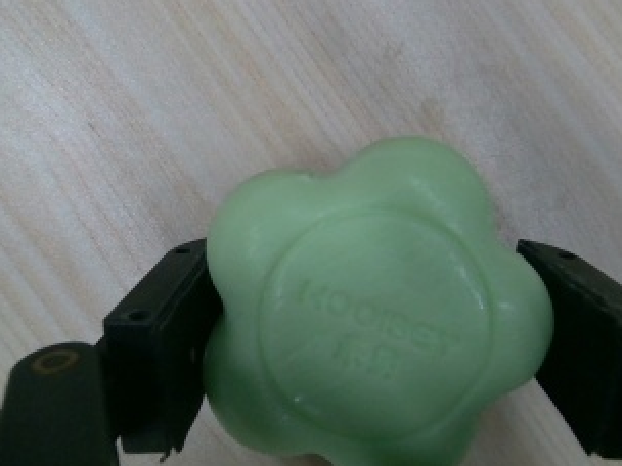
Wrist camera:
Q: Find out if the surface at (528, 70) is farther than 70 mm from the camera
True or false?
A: true
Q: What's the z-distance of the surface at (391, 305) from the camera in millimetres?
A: 62
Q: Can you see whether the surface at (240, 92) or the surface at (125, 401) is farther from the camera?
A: surface at (240, 92)
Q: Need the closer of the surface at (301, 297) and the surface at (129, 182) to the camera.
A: surface at (301, 297)
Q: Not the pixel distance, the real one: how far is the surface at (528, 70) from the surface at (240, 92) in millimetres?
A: 70
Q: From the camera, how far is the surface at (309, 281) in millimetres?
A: 63
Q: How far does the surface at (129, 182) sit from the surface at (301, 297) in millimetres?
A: 64
